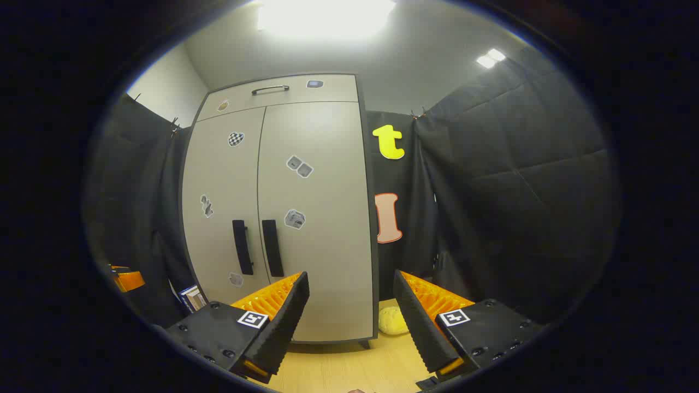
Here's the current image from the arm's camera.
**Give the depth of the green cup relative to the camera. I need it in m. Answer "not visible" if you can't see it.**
not visible

**The tall pale grey shoe cabinet — depth (m)? Answer "not visible" if you can't see it.**
0.388 m

**For this image, determine the depth of point column 446, row 171. I need it in m.**
0.895 m

**Of the two, point column 325, row 321 and point column 478, row 266, which one is farther back?**
point column 478, row 266

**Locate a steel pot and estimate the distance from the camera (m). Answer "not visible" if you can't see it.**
not visible

